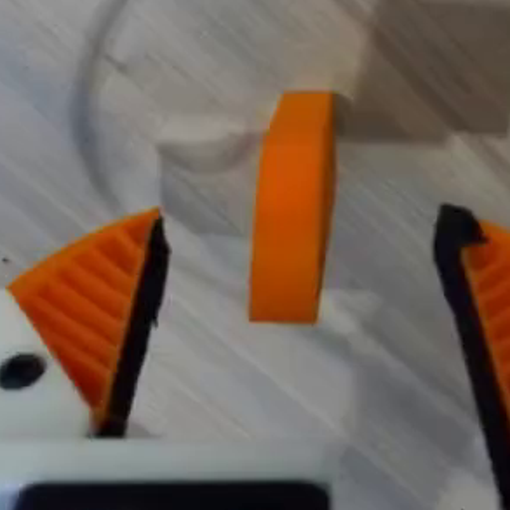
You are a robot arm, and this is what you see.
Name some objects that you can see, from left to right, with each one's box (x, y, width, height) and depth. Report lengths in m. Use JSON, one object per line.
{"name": "orange block", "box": [9, 209, 160, 226], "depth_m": 0.144}
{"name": "orange block", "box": [249, 92, 87, 232], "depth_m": 0.182}

